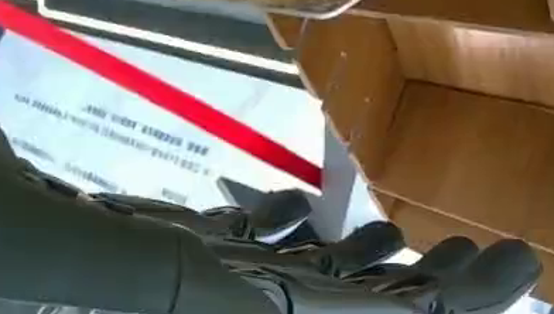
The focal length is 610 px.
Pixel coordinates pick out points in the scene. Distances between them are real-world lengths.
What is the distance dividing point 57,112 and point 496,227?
4.593 meters

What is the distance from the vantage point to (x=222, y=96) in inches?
145.06

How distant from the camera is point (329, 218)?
128.0cm

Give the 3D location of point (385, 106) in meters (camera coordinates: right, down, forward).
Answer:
(0.046, -0.021, 0.255)

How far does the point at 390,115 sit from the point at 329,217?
1.035 metres

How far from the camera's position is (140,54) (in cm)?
427.1

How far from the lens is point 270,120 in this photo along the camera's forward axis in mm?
3425

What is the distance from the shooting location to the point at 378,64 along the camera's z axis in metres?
0.245

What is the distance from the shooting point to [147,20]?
14.321 feet

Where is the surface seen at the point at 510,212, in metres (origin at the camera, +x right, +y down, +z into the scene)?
(0.086, 0.021, 0.217)

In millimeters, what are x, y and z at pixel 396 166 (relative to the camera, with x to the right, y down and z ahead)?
(50, 4, 253)

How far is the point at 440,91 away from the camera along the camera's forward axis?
0.821ft

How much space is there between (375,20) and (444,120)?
0.050 metres

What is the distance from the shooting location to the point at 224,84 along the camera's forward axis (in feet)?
12.181

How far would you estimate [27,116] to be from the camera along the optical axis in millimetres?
4686
